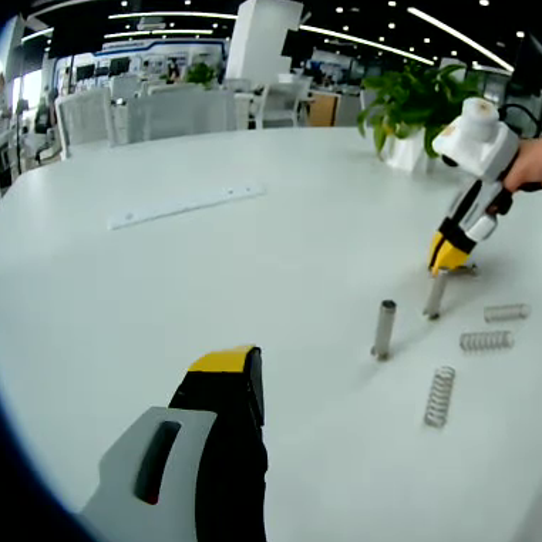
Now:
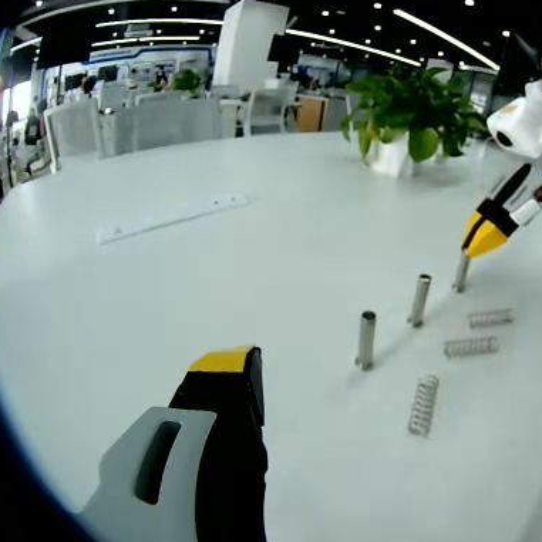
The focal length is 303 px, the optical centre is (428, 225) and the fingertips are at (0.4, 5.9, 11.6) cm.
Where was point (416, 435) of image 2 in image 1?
[432, 426]
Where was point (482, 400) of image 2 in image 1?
[496, 393]
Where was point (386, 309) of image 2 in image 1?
[401, 301]
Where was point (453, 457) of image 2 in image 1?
[467, 449]
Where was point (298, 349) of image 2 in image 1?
[308, 342]
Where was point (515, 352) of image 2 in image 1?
[529, 346]
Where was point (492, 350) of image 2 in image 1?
[507, 344]
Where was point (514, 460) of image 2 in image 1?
[526, 454]
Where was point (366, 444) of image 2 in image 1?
[380, 435]
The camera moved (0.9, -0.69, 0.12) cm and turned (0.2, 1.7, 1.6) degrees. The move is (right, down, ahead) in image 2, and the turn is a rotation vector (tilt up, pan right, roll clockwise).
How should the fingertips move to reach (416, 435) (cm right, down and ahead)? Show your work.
Same point in image 1: (432, 426)
Lens distortion: too large to triangulate
Depth: about 18.1 cm
Right of the camera: about -0.9 cm
Down from the camera: about 15.3 cm
Offset = (right, down, depth) - fingertips = (-0.9, 15.3, 18.1) - (0.4, 5.9, 11.6) = (-1.3, 9.4, 6.5) cm
Between the fingers? no
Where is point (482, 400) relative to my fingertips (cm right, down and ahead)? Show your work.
Same point in image 1: (496, 393)
Lens distortion: too large to triangulate
Depth: about 22.1 cm
Right of the camera: about 4.6 cm
Down from the camera: about 14.8 cm
Offset = (right, down, depth) - fingertips = (4.6, 14.8, 22.1) - (0.4, 5.9, 11.6) = (4.2, 8.9, 10.5) cm
Between the fingers? no
